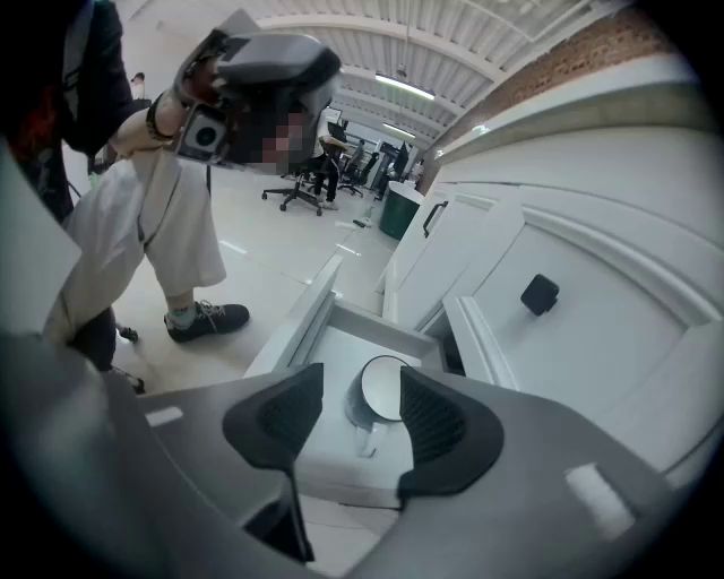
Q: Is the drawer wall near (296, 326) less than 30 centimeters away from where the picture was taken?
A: Yes
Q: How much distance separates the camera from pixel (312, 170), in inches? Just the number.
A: 63
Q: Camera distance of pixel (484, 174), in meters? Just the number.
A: 0.27
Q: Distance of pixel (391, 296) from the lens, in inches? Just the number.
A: 24
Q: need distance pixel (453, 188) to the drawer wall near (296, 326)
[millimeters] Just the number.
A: 550
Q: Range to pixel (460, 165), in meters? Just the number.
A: 0.43
